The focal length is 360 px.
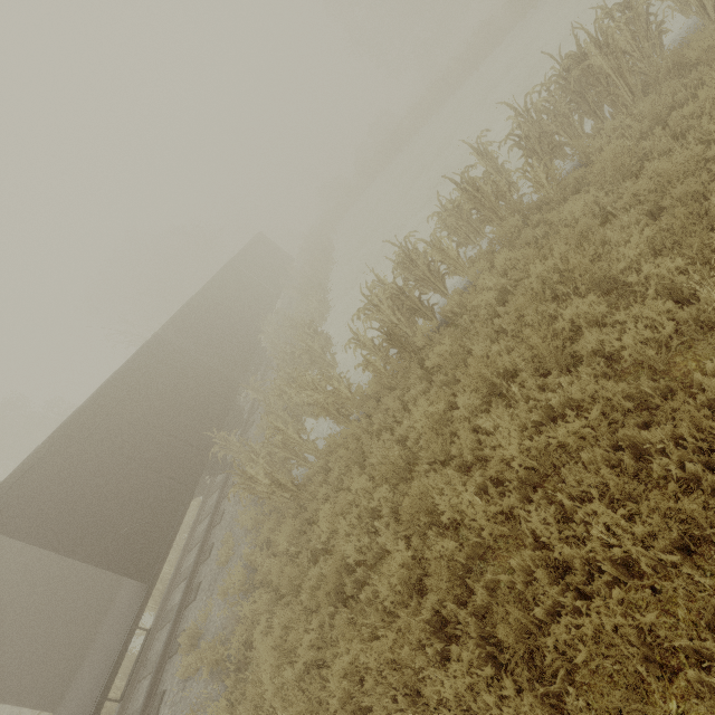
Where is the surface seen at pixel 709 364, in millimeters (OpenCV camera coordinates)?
(3172, 65, 3217)

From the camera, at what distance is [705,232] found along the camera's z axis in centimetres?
402

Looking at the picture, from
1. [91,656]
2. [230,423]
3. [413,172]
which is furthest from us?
[413,172]

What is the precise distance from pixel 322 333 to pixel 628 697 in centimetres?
1231

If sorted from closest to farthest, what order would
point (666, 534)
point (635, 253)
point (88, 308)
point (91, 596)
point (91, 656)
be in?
point (666, 534) < point (635, 253) < point (91, 656) < point (91, 596) < point (88, 308)

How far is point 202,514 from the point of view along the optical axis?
12141mm

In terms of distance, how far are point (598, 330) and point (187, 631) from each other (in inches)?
374

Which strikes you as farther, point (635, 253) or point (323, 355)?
point (323, 355)

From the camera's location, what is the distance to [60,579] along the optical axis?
9.51 metres

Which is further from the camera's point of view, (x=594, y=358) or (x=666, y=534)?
(x=594, y=358)

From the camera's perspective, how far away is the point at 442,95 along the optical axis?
2677cm

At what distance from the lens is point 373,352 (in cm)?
877

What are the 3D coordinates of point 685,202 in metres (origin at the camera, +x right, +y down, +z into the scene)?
(4.13, -1.95, 4.51)

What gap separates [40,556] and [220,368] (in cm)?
806

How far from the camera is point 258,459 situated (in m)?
9.35

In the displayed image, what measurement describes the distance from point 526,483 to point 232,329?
1543cm

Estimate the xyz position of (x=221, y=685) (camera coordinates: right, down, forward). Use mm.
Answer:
(-2431, 5872, 6402)

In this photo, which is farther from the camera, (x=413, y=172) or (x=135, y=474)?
(x=413, y=172)

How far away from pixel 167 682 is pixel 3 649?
416cm

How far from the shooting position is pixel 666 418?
3.35m

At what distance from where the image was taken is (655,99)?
632 centimetres
